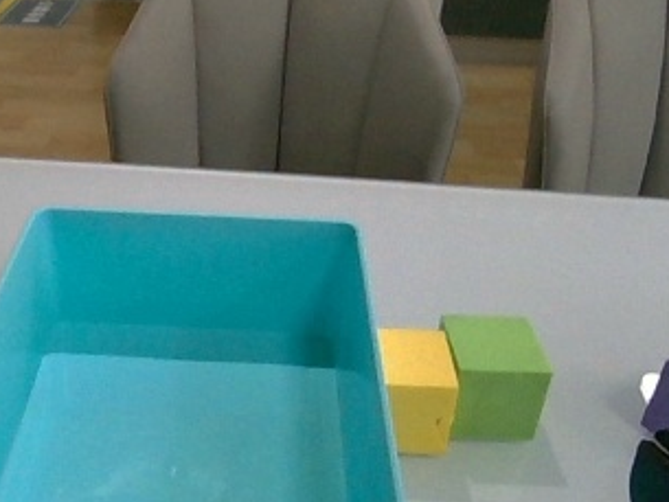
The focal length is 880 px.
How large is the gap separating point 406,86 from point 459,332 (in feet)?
1.555

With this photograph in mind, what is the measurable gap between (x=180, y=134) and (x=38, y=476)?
57.6cm

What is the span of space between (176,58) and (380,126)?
9.86 inches

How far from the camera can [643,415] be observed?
2.172ft

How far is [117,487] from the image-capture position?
0.541 m

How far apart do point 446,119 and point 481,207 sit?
12.3 cm

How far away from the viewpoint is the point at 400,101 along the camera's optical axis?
3.387 feet

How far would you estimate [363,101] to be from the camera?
3.423ft

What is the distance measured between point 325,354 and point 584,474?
0.199 metres

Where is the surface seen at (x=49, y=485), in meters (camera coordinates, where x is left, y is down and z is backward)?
(0.181, 0.150, -0.536)

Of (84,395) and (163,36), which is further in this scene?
(163,36)

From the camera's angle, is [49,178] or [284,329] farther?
[49,178]

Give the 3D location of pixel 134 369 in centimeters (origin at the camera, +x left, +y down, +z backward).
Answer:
(15.0, 8.9, -64.3)

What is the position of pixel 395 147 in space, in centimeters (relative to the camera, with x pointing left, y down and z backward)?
(-6.9, -12.0, -105.3)

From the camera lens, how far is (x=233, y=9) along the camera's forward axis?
100.4cm

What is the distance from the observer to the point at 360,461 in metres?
0.516

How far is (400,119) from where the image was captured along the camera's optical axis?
40.91 inches

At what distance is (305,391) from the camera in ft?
2.103

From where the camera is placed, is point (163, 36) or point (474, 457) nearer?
point (474, 457)

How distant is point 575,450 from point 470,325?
0.359 feet

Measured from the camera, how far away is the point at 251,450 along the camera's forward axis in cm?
58.4
